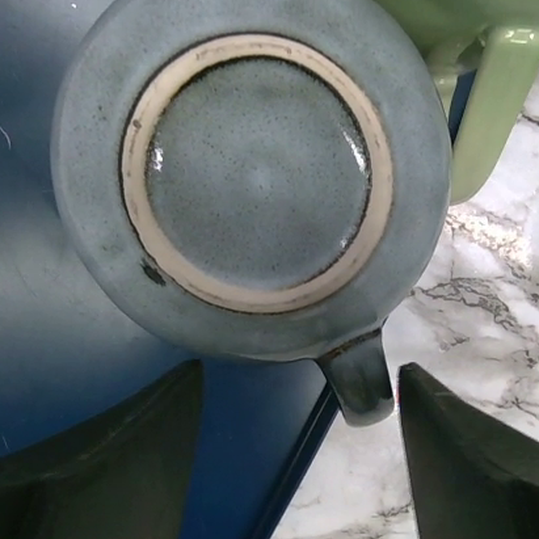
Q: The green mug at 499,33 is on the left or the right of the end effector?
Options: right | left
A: right
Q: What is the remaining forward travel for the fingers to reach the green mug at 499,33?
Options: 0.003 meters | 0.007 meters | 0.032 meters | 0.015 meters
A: 0.032 meters
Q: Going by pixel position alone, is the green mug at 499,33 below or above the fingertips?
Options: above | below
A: above
